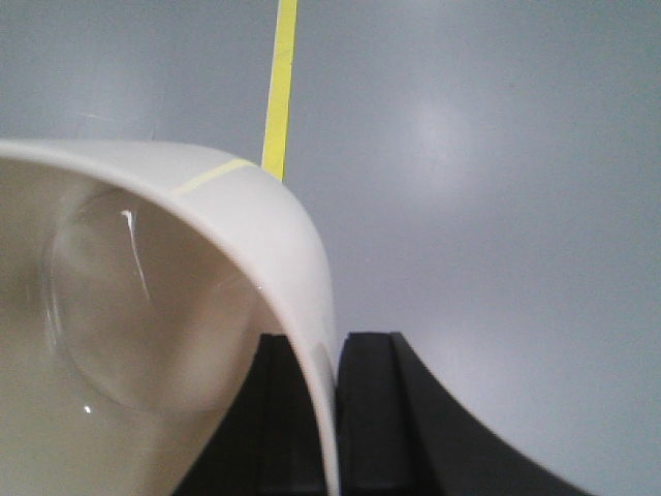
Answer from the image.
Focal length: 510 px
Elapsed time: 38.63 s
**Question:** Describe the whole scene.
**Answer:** A pale, glossy, hollow object with a rounded rim fills the left side of the view, and dark gripper fingers reach up to its edge from the bottom. Behind it is a plain grey surface with soft light reflections and a yellow stripe running down from the top.

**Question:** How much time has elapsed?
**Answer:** 38.63 s

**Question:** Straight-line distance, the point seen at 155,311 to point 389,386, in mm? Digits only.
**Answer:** 112

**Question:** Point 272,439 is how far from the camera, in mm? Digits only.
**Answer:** 81

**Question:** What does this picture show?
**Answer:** A close-up view of a pale, smooth, curved object like a cup or bowl at the left, with dark gripper parts at the bottom and a grey surface behind.

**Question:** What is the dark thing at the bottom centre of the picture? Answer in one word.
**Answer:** Gripper

